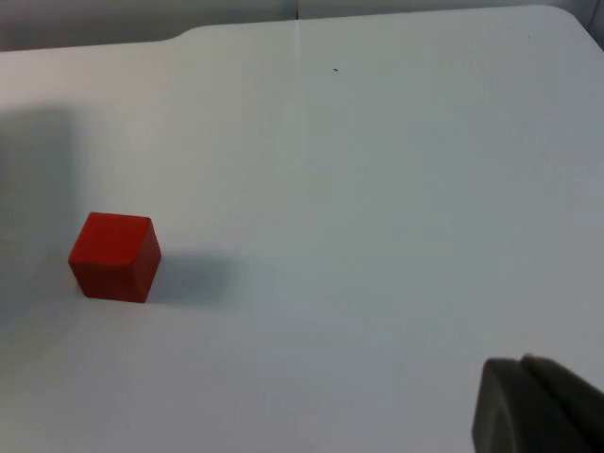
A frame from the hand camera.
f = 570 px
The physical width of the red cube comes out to 7.2 centimeters.
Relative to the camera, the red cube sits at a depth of 42.0 centimeters.
